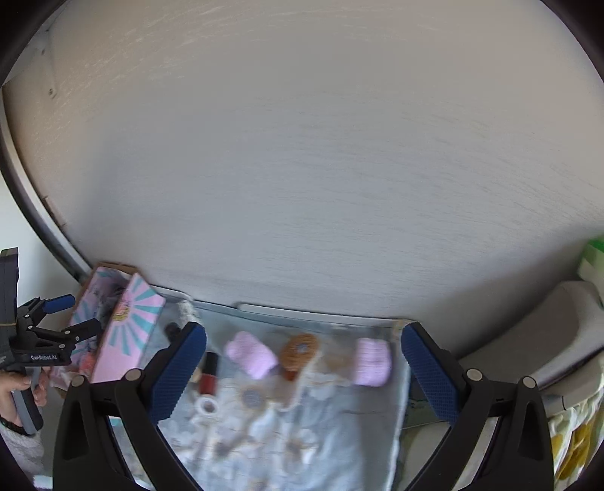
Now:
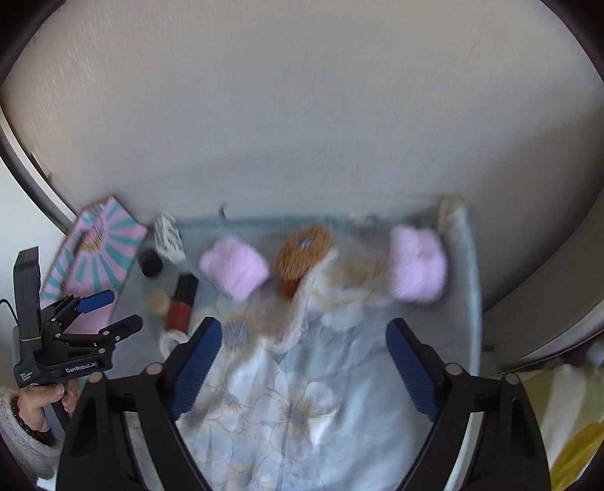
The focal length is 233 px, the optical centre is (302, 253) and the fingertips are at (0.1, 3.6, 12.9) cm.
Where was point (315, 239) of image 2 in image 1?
[309, 347]
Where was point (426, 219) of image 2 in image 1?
[383, 332]
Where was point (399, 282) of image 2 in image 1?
[359, 372]
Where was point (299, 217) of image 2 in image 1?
[295, 320]
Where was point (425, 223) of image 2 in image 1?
[382, 335]
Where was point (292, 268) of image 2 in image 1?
[294, 365]
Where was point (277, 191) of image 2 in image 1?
[282, 305]
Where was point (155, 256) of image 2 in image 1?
[178, 329]
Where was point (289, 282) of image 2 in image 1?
[291, 372]
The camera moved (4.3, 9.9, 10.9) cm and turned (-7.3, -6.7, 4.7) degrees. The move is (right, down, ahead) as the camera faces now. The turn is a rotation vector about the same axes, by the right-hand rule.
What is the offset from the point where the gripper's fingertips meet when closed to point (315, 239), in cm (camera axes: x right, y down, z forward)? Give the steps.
Match in image 1: (309, 347)
Lens distortion: too large to triangulate
Depth by eye: about 21.0 cm
Right of the camera = (x - centre x) * depth / focal length = (315 - 302) * 21.0 / 233 = 1.2 cm
Down from the camera = (y - centre y) * depth / focal length = (239 - 253) * 21.0 / 233 = -1.3 cm
From the fingertips = (right, down, depth) - fingertips = (1.2, -1.3, 21.0) - (0.1, 3.6, 12.9) = (1.1, -4.9, 8.1) cm
Between the fingers? no
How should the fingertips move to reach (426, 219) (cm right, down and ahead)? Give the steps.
Match in image 1: (383, 332)
Lens distortion: too large to triangulate
Depth by eye: about 22.1 cm
Right of the camera: about 13.2 cm
Down from the camera: about -3.6 cm
From the fingertips = (right, down, depth) - fingertips = (13.2, -3.6, 22.1) - (0.1, 3.6, 12.9) = (13.1, -7.2, 9.2) cm
Between the fingers? no
